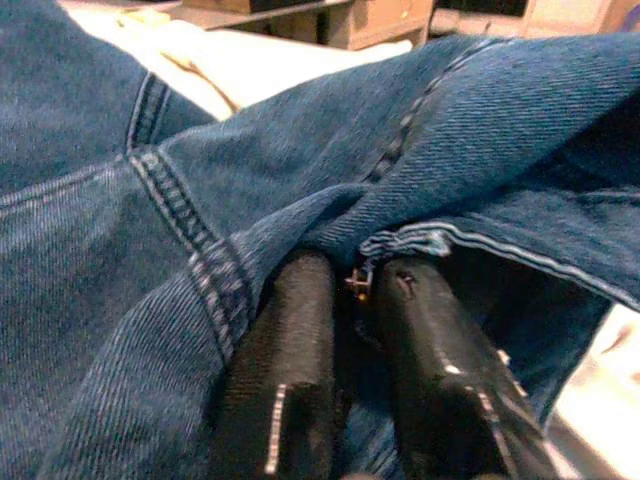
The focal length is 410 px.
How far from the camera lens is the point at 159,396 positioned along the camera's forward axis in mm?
64

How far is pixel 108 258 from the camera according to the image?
0.097 metres

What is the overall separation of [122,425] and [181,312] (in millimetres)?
18

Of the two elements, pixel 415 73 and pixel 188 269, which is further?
pixel 415 73

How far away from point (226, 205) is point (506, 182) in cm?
7.1

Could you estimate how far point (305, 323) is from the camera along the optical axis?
6.4 cm

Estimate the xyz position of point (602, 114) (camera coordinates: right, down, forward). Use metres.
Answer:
(0.059, -0.027, 0.083)

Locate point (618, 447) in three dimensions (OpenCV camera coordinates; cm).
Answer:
(9.2, 6.3, 12.4)

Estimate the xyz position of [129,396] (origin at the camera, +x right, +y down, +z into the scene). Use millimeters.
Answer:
(-30, 23, 62)

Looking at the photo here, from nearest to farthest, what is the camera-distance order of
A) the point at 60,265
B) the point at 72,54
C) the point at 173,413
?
the point at 173,413 < the point at 60,265 < the point at 72,54

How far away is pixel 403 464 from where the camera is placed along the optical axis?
0.217ft

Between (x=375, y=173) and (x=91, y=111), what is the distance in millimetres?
93

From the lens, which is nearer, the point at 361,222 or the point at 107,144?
the point at 361,222

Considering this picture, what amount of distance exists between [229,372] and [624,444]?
13.0cm

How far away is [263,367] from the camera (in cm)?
5.8

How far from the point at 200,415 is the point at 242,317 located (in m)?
0.017

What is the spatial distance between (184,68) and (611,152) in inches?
7.77

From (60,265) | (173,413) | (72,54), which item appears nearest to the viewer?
(173,413)

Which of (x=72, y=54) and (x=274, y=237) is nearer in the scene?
(x=274, y=237)

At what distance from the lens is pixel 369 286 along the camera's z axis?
9.1cm

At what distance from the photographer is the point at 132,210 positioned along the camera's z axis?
103 mm

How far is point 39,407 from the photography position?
3.16 inches

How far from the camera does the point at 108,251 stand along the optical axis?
0.097 meters
